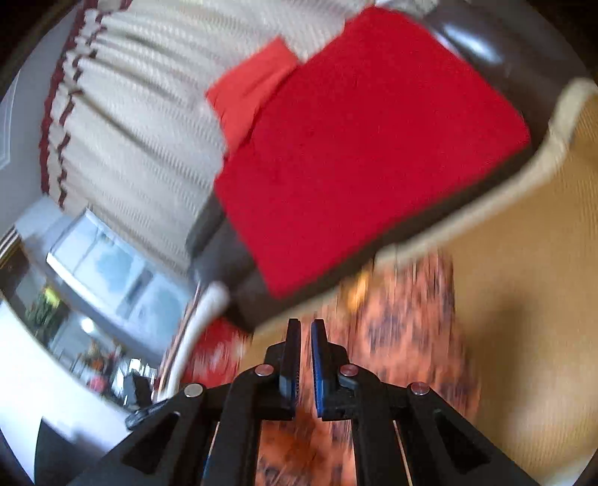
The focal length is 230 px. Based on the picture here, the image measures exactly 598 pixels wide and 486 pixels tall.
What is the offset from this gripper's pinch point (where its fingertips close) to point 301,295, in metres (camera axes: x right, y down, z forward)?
(-0.005, 0.065, 0.578)

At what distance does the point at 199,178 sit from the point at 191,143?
17.7 centimetres

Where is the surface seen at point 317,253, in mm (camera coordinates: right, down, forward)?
(39, -24, 625)

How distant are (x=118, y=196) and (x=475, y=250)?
163.7 centimetres

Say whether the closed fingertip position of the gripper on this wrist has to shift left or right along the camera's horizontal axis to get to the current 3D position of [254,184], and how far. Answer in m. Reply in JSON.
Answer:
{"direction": "left", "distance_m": 0.153}

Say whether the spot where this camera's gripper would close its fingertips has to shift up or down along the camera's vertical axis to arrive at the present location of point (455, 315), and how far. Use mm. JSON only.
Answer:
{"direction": "down", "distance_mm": 40}

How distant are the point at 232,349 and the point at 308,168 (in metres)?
0.681

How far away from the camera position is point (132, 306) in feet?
3.629

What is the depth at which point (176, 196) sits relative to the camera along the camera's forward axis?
1.027 metres

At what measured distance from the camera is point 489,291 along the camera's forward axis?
0.791ft

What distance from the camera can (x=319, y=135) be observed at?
516 mm

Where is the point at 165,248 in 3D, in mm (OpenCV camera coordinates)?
(-881, -88, 1287)

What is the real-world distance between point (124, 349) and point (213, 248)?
110.1 cm

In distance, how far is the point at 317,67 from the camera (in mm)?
446

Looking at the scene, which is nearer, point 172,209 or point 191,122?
point 191,122

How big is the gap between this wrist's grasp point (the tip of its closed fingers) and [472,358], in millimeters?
242

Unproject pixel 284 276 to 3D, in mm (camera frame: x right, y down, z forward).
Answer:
(-56, 42, 708)

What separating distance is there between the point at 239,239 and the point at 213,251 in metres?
0.196

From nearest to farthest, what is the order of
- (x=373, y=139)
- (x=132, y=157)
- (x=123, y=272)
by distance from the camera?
1. (x=373, y=139)
2. (x=132, y=157)
3. (x=123, y=272)

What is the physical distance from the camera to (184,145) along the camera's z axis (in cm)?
84.8

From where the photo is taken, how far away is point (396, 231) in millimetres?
490

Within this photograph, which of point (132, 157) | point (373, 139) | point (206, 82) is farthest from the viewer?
point (132, 157)

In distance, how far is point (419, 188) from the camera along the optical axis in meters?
0.425

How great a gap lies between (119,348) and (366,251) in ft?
5.355

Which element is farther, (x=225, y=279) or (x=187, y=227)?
(x=187, y=227)

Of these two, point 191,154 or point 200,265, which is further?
point 200,265

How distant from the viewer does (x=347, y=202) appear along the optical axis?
532 mm
